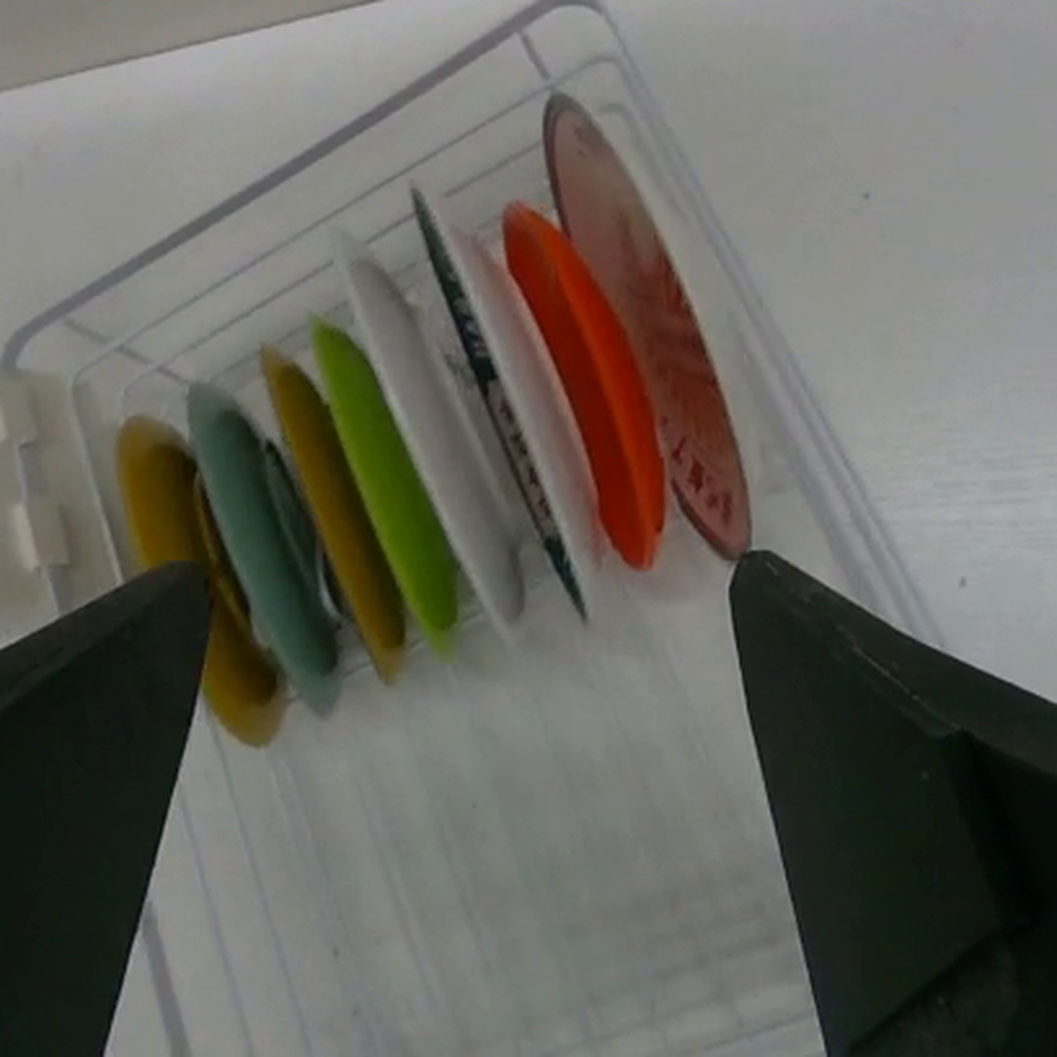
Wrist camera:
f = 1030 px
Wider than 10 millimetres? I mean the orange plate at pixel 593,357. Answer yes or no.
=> yes
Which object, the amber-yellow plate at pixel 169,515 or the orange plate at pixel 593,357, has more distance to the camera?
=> the amber-yellow plate
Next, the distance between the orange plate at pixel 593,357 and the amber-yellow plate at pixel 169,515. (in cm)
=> 17.3 centimetres
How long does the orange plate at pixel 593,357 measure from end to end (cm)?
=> 12.3 centimetres
